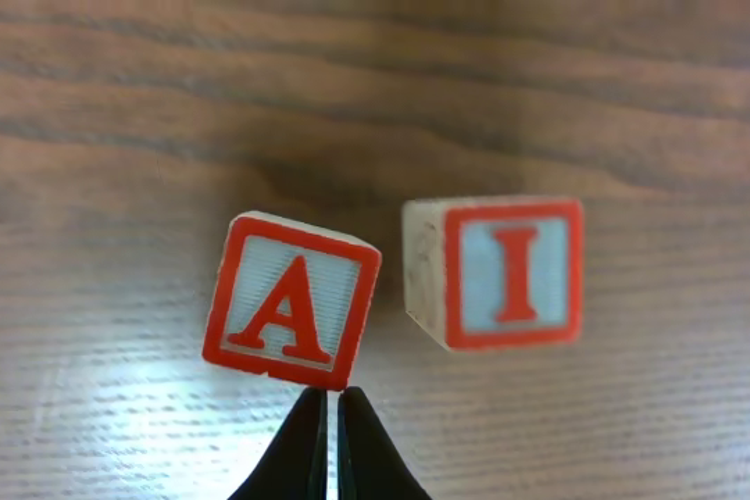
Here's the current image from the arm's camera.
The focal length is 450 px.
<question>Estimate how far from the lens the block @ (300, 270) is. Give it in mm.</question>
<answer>83</answer>
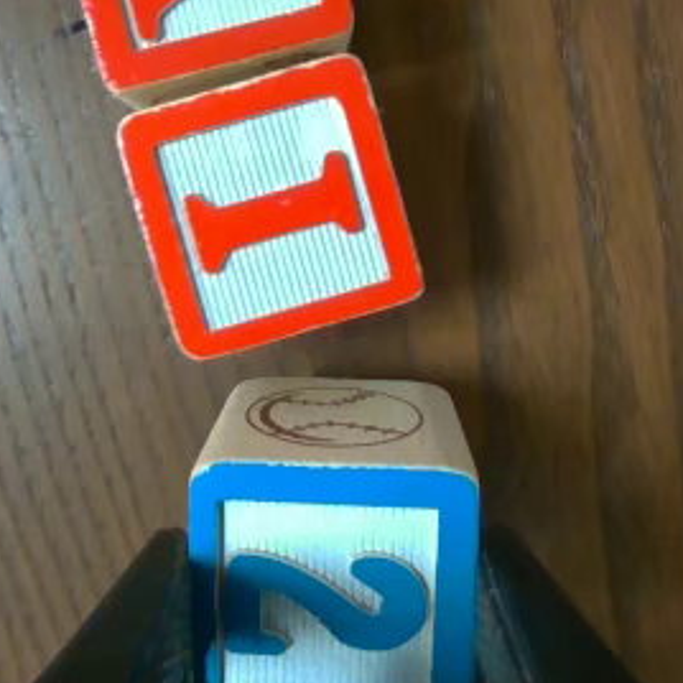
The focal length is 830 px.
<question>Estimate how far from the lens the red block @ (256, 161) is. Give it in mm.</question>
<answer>90</answer>
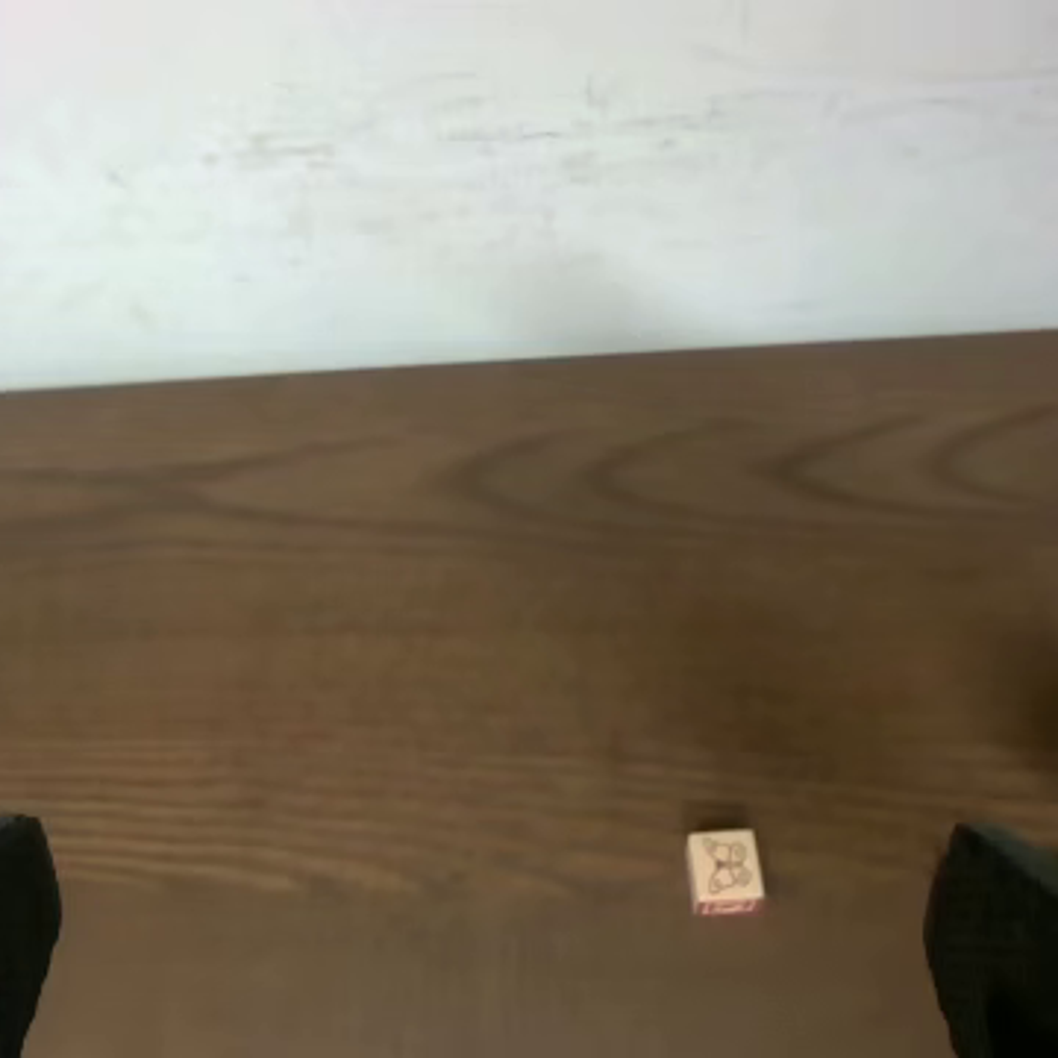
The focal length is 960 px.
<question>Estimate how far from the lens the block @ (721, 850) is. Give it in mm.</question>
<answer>436</answer>
